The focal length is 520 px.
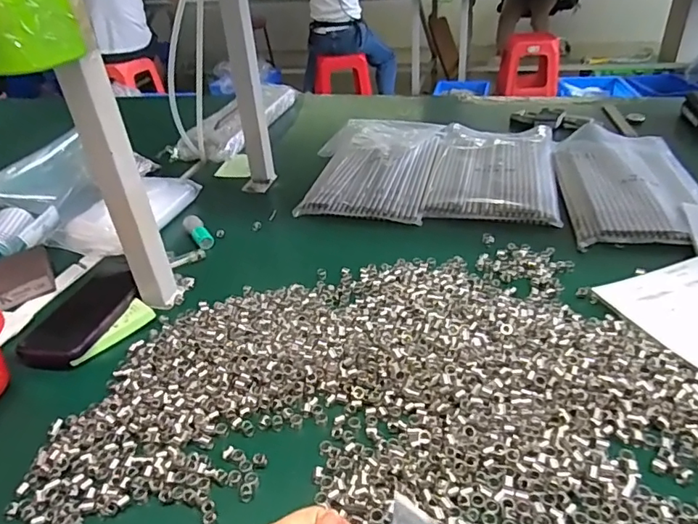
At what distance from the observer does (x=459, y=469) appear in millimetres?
391

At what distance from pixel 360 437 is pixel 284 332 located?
0.141 meters

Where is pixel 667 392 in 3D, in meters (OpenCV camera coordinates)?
(0.264, 0.108, 0.433)

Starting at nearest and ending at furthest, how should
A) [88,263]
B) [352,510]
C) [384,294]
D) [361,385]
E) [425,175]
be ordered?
[352,510], [361,385], [384,294], [88,263], [425,175]

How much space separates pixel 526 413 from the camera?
0.427 meters

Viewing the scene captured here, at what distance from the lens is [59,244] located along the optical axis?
0.728m

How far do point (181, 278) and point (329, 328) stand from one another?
221 millimetres

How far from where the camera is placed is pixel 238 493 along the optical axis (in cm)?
39.8

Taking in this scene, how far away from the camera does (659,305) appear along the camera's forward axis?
20.79 inches

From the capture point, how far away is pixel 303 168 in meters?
0.925

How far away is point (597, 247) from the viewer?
647 mm

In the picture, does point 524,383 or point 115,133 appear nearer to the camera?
point 524,383

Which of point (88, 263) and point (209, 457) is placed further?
point (88, 263)

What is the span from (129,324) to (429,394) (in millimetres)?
336

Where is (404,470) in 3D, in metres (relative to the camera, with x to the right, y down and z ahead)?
(0.042, 0.156, 0.392)

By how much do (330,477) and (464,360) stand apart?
0.156 metres

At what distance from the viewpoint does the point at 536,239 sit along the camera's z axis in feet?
2.192

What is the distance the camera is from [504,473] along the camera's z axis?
390mm

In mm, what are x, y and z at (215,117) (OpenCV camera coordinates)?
(-271, -292, 1059)

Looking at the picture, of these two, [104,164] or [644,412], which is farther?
[104,164]

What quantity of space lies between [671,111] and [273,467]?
1.037 meters

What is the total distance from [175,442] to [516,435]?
27.8cm

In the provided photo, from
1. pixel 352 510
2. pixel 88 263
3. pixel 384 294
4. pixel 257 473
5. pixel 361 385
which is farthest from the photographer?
pixel 88 263
